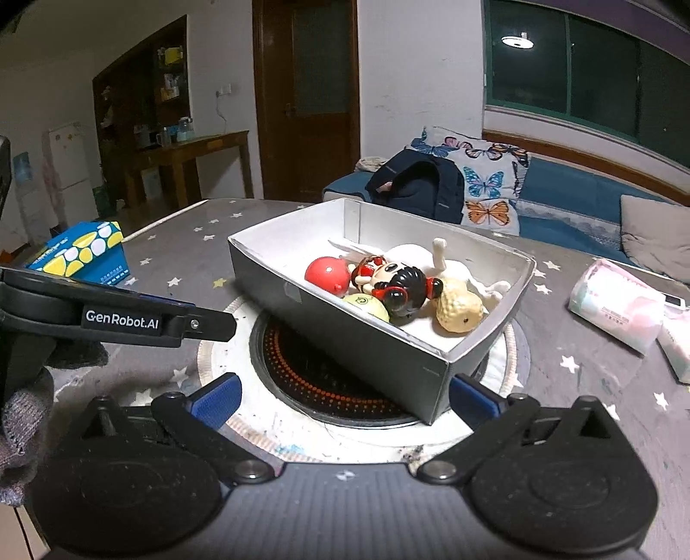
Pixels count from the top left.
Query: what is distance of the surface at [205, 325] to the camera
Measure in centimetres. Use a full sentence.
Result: The surface at [205, 325] sits 17.6 cm from the camera.
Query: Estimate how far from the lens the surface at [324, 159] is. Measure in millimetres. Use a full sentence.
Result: In this image, the depth of the surface at [324, 159] is roughly 2326 mm.
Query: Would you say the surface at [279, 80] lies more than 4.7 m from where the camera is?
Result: no
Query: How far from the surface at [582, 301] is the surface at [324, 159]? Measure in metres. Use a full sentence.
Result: The estimated distance from the surface at [582, 301] to the surface at [324, 159] is 2.342 m.
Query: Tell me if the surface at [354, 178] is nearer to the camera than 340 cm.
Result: yes
